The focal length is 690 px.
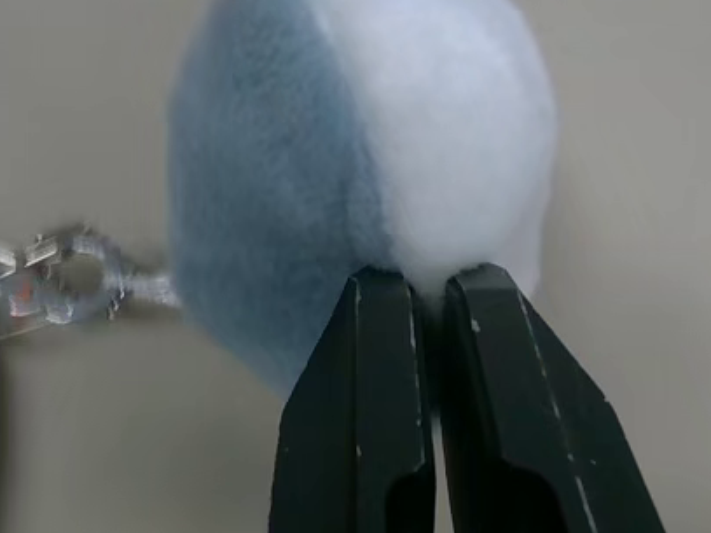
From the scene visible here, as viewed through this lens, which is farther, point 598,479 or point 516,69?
point 516,69

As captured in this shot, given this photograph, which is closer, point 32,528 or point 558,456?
point 558,456

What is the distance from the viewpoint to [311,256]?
0.094 meters

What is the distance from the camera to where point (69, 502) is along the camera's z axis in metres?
0.129

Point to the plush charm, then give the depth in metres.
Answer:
(352, 165), 0.086 metres

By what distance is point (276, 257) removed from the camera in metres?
0.098

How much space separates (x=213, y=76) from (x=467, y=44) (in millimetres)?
36

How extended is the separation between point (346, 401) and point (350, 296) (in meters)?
0.015

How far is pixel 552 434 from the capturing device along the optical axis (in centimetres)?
6.6

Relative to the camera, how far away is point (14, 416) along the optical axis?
0.135 m

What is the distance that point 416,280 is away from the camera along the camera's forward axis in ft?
0.281

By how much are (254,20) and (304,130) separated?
18mm

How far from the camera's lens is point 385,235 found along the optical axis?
86 mm

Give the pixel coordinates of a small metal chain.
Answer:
[21, 294]

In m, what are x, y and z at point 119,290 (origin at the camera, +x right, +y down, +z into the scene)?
(-0.050, 0.005, 0.145)

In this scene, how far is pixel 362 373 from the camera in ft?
0.229

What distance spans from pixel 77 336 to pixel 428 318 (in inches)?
3.37

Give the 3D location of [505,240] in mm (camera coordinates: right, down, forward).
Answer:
(20, -4, 92)

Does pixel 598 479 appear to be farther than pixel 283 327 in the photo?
No
